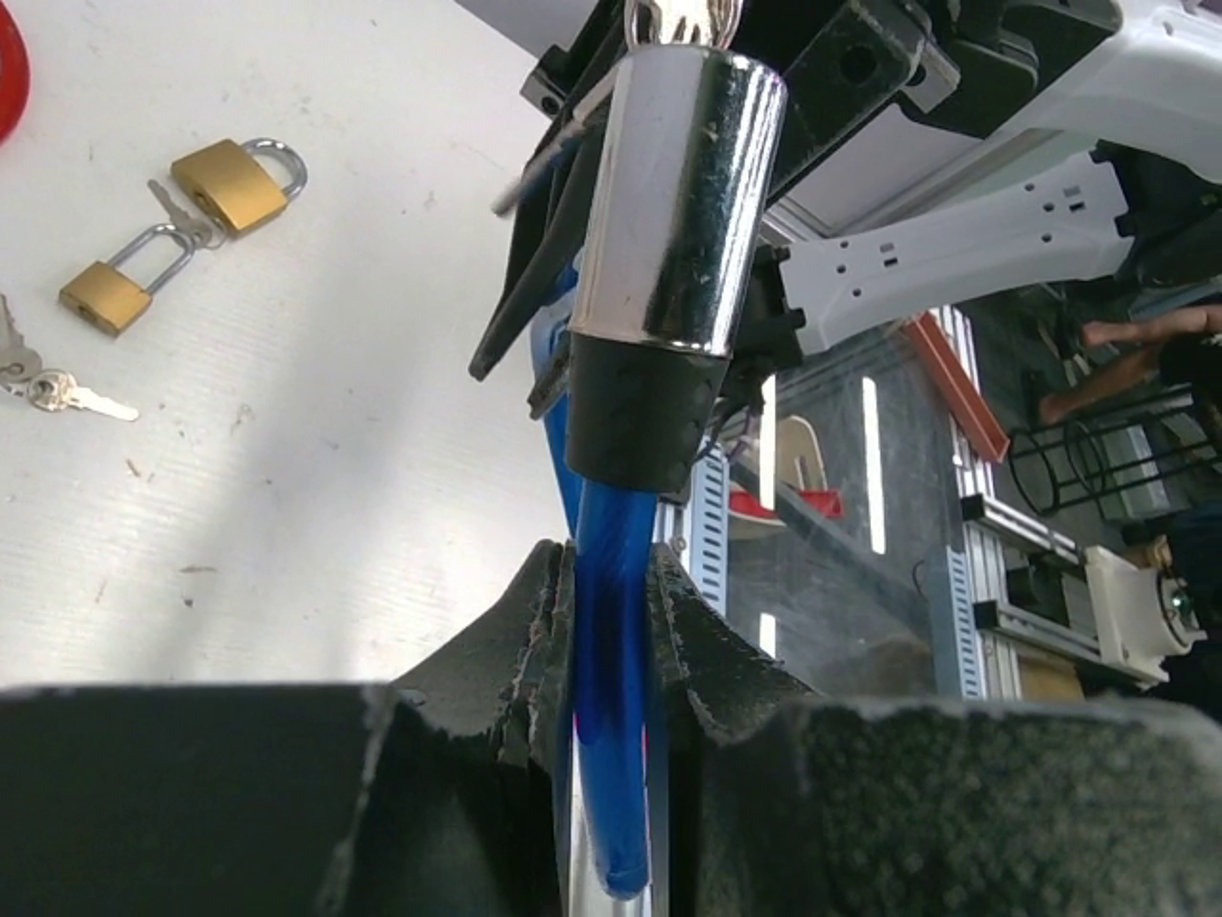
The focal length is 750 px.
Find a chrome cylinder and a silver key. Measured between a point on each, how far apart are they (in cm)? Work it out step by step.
Chrome cylinder: at (694, 128), depth ≈ 10.0 cm
Silver key: at (52, 390), depth ≈ 34.7 cm
Offset in the image plane ≈ 27.3 cm
Depth offset = 34.7 - 10.0 = 24.7 cm
Total distance = √(offset in the image plane² + depth offset²) = √(27.3² + 24.7²) = 36.8 cm
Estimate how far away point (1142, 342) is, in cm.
267.1
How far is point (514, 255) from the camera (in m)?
0.209
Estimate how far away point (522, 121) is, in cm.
59.7
